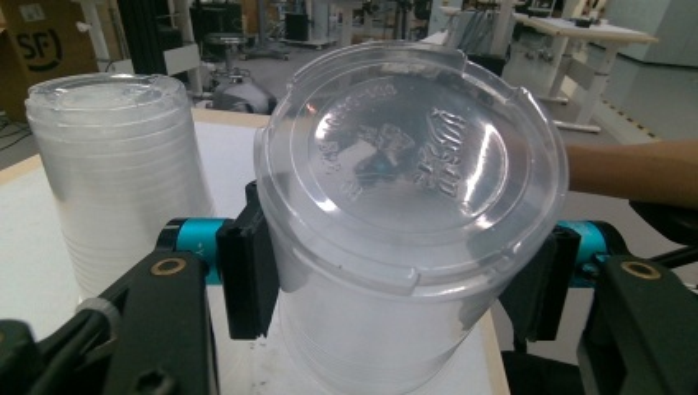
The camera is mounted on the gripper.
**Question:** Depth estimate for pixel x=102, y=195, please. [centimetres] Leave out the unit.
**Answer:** 12.4

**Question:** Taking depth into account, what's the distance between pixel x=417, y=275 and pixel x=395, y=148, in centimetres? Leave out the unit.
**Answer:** 2.7

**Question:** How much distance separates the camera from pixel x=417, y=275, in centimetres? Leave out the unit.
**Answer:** 6.7

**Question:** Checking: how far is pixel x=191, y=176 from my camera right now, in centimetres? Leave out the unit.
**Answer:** 14.1

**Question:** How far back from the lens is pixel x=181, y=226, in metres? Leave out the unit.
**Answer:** 0.088

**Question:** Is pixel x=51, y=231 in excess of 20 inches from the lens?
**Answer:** no

